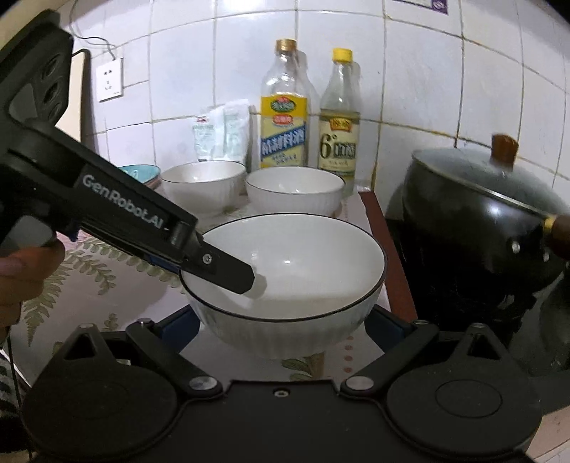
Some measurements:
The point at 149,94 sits 44.4 centimeters from the camera.
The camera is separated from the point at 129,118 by 47.7 centimeters.
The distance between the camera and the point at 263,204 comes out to 29.3 centimeters.
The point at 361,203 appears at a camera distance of 40.6 centimeters.
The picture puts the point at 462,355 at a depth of 6.0 centimeters.
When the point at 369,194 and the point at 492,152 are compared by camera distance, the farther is the point at 369,194.
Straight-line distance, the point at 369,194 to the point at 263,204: 23.2 centimeters.
